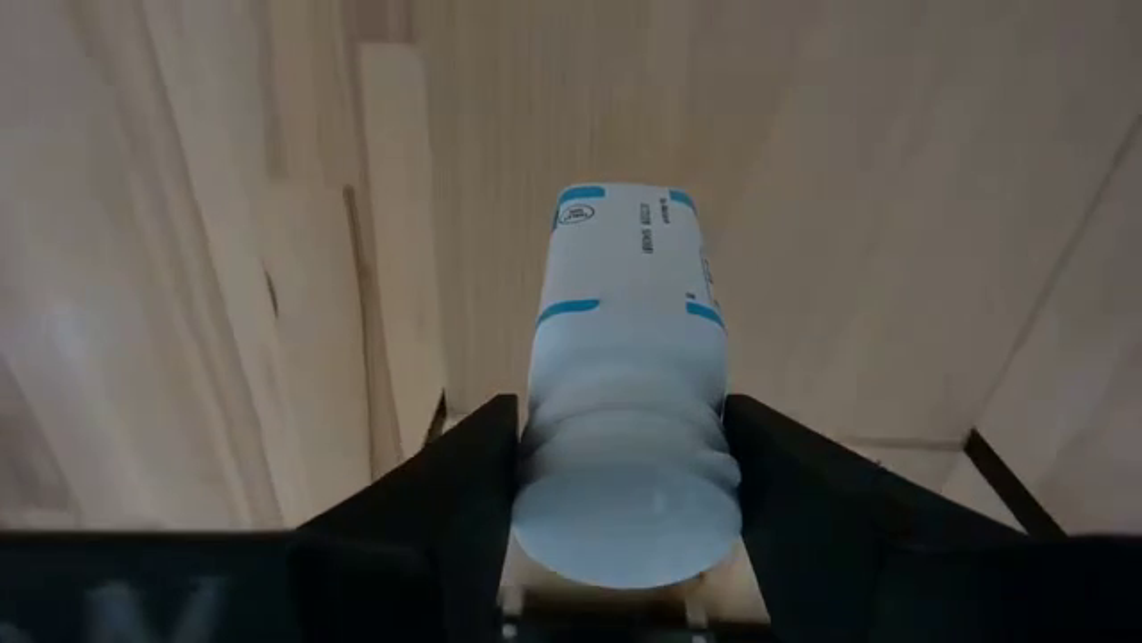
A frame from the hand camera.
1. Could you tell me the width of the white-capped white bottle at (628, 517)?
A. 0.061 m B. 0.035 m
B.
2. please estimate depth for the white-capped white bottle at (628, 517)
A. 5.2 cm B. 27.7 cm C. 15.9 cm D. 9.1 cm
D.
